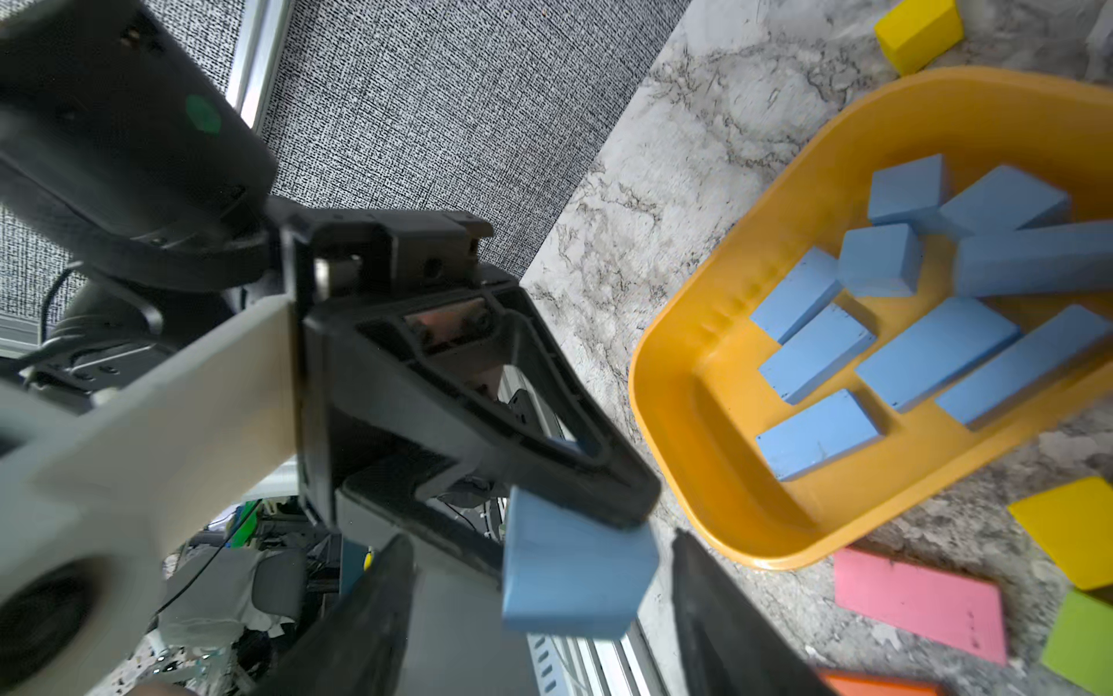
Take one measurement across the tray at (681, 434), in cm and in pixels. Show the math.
Actual span: about 17.9 cm
Edge pixels: (807, 145), (991, 460)
Span in the image = sqrt((991 - 807)^2 + (460 - 145)^2) = 365 px
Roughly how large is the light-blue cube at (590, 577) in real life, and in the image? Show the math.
Actual span: about 3.3 cm
Edge pixels: (503, 555), (645, 591)
Span in the image = sqrt((645 - 503)^2 + (591 - 555)^2) = 146 px
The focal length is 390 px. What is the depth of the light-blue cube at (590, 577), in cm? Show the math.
Depth = focal length * actual span / span in the image = 390 * 3.3 / 146 = 8.8 cm
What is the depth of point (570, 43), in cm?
53.7
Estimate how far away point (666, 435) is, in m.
0.282
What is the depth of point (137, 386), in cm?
7.5
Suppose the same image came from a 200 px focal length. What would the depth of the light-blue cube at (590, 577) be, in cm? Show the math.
Depth = focal length * actual span / span in the image = 200 * 3.3 / 146 = 4.5 cm
